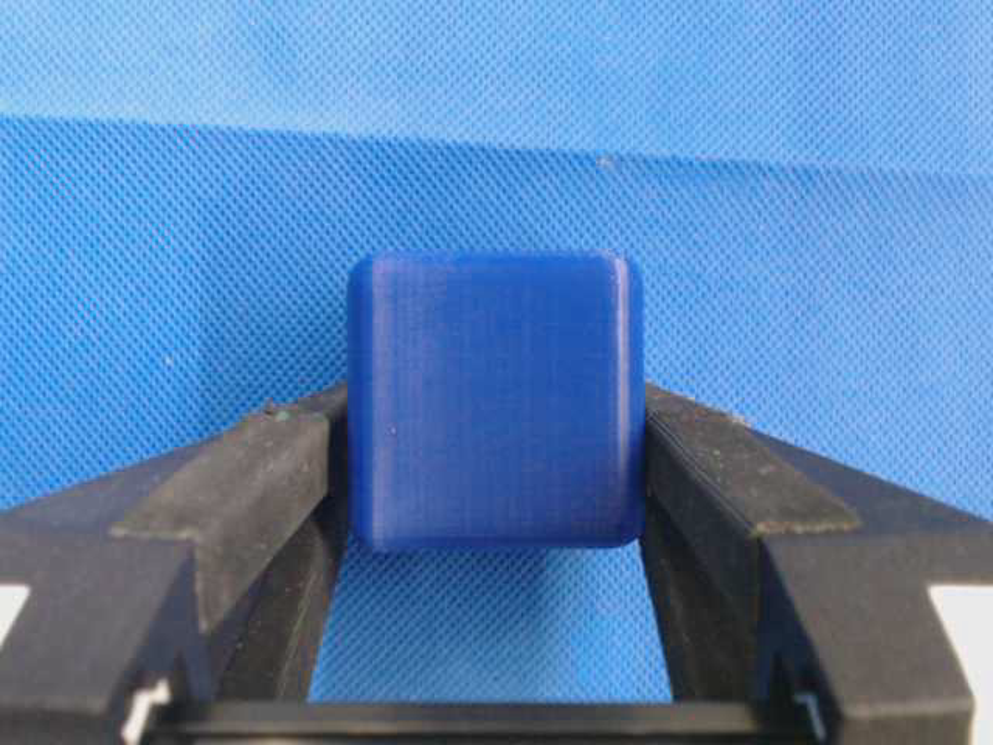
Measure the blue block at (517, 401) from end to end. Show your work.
Real size ≈ 4.1 cm
Opposite edges: (350, 403), (643, 401)
Size in the image = √((643 − 350)² + (403 − 401)²) = 293 px
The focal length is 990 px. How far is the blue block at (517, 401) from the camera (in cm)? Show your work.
Distance from the camera = focal length × real size / size in the image = 990 × 4.1 / 293 = 13.9 cm
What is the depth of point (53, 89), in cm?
17.0
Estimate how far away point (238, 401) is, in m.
0.17
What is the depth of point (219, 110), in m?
0.17
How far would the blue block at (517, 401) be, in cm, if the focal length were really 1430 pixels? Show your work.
Distance from the camera = focal length × real size / size in the image = 1430 × 4.1 / 293 = 20.0 cm
